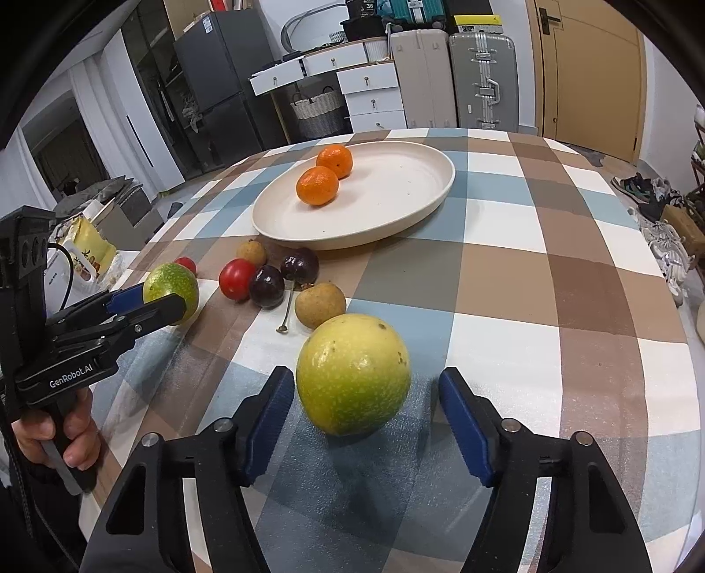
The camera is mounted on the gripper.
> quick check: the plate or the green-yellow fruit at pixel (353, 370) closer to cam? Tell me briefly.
Going with the green-yellow fruit.
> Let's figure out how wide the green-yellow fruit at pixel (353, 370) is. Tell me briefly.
My estimate is 0.044 meters.
